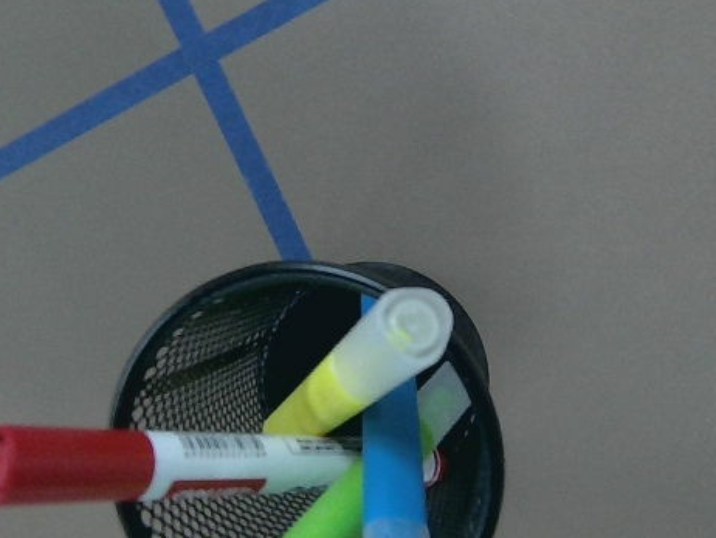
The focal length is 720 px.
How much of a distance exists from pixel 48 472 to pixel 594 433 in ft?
0.56

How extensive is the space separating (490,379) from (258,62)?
0.14 meters

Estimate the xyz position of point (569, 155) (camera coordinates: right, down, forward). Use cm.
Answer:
(7.0, -3.8, 23.5)

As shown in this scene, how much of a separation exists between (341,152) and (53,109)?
0.351 feet

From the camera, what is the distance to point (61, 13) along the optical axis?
266 millimetres

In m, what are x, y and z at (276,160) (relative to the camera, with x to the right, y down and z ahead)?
(-0.028, -0.038, 0.253)

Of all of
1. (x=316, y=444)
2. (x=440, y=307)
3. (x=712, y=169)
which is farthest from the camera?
(x=712, y=169)

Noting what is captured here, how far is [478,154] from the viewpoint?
0.24 meters

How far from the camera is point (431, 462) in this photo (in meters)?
0.21

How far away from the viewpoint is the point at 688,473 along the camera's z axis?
232 millimetres

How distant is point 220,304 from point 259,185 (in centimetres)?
9.1

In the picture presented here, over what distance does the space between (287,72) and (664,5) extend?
0.13m

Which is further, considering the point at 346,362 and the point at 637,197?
the point at 637,197

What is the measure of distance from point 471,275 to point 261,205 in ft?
0.26

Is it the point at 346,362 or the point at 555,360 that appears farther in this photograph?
the point at 555,360

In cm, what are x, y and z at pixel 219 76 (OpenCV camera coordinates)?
(-4.8, -6.7, 25.6)

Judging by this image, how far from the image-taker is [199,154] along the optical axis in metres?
0.26

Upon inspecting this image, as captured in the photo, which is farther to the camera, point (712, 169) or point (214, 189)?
point (214, 189)

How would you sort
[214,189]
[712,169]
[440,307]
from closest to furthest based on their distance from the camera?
[440,307] < [712,169] < [214,189]

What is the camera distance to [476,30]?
0.784ft

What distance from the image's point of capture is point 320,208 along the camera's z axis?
9.90 inches

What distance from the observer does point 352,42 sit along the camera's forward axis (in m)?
0.25

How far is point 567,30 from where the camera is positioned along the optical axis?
9.18 inches
